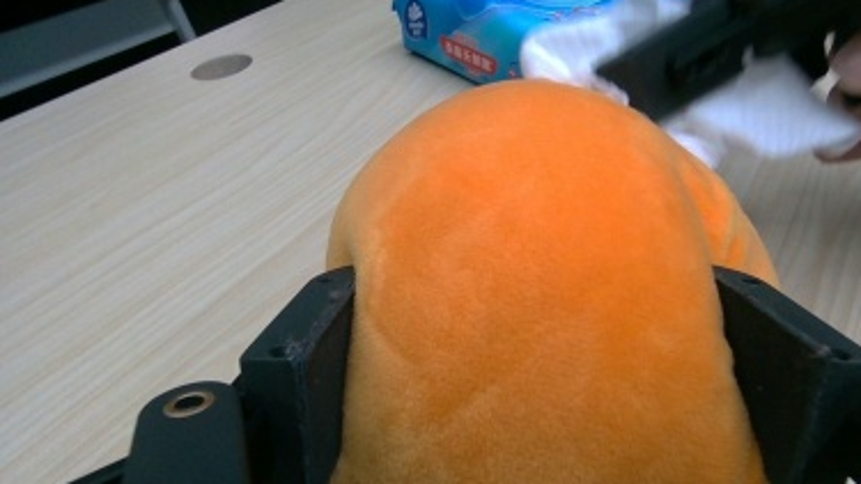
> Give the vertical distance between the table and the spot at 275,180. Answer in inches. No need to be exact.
0 in
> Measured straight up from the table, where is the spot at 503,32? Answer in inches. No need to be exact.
2 in
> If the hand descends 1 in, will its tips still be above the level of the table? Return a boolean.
true
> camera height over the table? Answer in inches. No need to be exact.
6 in
